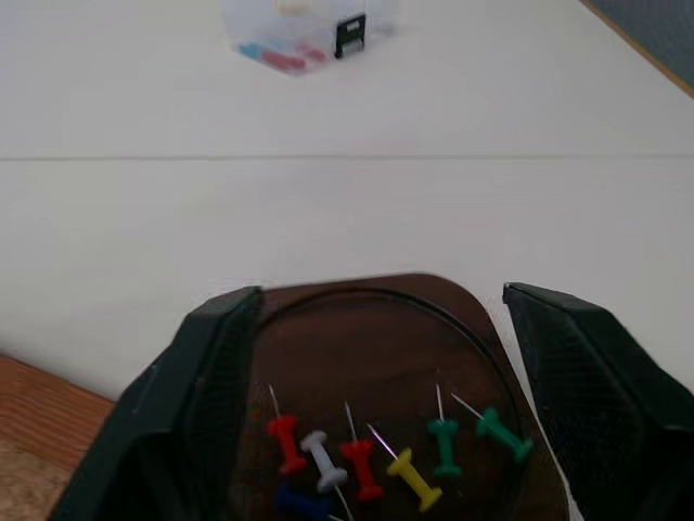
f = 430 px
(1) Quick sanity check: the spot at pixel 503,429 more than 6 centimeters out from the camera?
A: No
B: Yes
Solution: B
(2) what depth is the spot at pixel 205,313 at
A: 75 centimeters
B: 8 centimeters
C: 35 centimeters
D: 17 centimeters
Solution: B
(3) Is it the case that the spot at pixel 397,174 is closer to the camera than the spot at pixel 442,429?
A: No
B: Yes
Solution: A
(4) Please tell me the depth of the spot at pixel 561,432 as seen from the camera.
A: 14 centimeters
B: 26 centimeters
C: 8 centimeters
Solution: C
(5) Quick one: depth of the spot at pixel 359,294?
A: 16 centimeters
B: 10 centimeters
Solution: A
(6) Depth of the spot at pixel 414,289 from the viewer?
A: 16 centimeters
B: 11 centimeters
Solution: A
